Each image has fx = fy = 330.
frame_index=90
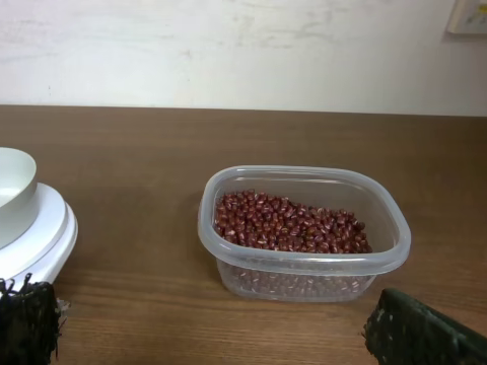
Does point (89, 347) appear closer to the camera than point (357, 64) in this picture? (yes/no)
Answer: yes
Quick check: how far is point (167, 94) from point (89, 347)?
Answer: 0.461m
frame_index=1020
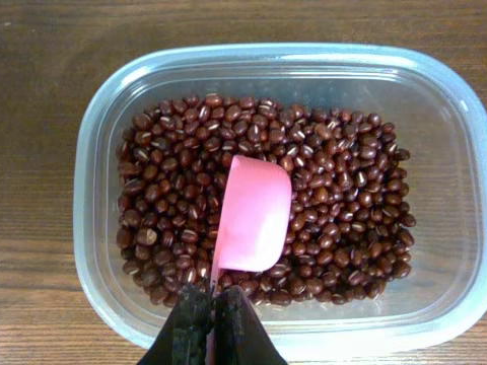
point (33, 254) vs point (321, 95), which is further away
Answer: point (33, 254)
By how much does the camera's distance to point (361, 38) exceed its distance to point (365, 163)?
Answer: 0.054m
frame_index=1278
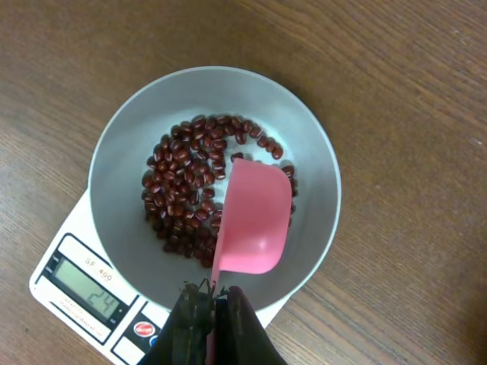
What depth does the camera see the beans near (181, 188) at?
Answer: 0.194m
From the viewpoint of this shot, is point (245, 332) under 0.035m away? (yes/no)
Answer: no
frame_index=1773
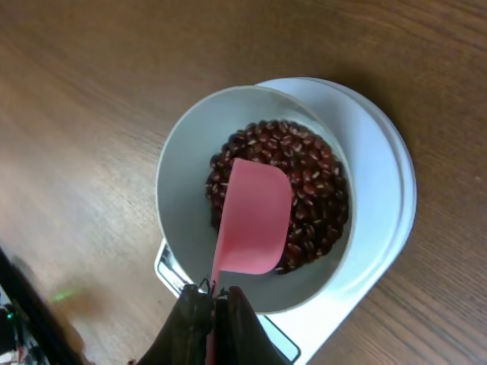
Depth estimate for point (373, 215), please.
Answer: 0.186m
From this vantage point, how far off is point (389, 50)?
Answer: 0.211m
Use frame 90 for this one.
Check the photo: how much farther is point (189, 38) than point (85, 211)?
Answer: 0.181m
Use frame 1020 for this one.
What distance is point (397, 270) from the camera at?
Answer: 0.158m
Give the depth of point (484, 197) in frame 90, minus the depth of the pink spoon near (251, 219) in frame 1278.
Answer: 0.305m
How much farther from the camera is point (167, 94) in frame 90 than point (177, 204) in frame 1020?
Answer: 0.457m
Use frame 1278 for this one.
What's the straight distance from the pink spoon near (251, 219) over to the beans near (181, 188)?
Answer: 0.081m
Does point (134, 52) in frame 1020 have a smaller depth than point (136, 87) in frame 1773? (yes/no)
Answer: yes
